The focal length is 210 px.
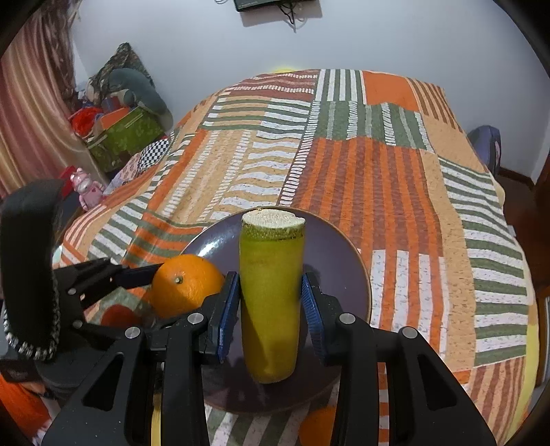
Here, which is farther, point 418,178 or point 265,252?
point 418,178

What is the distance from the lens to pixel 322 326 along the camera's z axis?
2.86 inches

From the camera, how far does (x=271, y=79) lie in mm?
397

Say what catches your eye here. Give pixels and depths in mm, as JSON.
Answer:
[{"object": "orange", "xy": [185, 288], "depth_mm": 148}, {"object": "upright yellow-green cut stalk", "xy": [270, 294], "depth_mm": 100}]

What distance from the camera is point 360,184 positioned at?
234mm

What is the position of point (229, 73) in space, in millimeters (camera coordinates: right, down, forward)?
(-228, -908, 990)

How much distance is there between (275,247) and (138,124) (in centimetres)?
154.8

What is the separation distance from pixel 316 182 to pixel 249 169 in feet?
0.336

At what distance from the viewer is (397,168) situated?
236 mm

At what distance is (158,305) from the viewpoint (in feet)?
0.488

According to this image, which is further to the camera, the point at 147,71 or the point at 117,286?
the point at 147,71

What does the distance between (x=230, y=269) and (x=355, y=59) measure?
117.2 centimetres

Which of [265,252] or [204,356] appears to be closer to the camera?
[204,356]

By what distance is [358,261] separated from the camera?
0.519ft

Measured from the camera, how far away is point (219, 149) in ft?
1.091

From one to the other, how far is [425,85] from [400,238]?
46.3 centimetres

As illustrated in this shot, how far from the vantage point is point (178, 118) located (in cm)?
130.8

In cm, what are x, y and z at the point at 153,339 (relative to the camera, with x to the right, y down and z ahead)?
(-4.5, 4.4, 6.6)
